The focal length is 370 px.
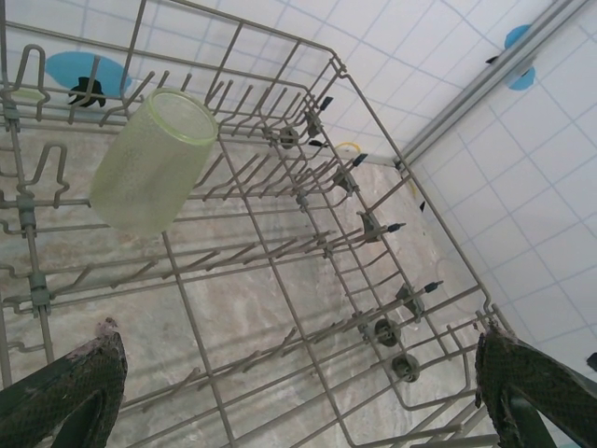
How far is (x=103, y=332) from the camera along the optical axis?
1.033 feet

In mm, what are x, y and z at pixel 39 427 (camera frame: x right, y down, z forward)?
(-46, 36, 65)

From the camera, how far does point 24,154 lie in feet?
1.204

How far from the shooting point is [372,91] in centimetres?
63.2

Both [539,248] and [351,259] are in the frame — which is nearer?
[351,259]

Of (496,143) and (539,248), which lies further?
(496,143)

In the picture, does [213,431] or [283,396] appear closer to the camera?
[213,431]

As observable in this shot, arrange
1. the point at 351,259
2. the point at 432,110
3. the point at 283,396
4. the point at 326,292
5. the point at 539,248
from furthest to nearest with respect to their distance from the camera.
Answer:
the point at 432,110 → the point at 539,248 → the point at 351,259 → the point at 326,292 → the point at 283,396

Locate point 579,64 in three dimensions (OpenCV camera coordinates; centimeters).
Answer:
(45.9, -26.1, 58.8)

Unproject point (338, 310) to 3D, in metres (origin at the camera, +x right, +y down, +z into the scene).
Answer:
(0.053, 0.109, 0.473)

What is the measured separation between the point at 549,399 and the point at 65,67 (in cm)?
52.2

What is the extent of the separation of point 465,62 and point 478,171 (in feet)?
0.679

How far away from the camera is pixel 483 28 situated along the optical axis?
59.0cm

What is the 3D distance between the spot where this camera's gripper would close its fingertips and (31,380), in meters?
0.058

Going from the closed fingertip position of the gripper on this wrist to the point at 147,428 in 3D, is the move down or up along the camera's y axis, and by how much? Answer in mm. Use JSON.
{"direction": "down", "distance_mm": 131}

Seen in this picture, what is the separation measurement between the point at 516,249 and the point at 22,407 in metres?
0.751

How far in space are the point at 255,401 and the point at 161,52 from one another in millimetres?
413

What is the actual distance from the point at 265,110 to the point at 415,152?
1.266 ft

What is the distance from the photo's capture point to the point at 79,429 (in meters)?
0.080

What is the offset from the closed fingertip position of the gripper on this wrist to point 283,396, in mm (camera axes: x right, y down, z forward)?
(-16, 139, 273)

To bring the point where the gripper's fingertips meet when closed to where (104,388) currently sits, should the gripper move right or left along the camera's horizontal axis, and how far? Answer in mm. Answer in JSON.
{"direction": "left", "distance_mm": 47}

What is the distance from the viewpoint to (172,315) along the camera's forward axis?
1.168 ft

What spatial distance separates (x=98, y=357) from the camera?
8.3cm

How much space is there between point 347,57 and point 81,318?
1.597 ft

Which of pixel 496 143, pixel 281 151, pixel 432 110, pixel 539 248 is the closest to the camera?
pixel 281 151

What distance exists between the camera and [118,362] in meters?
0.091

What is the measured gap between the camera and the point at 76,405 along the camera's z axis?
0.075 metres
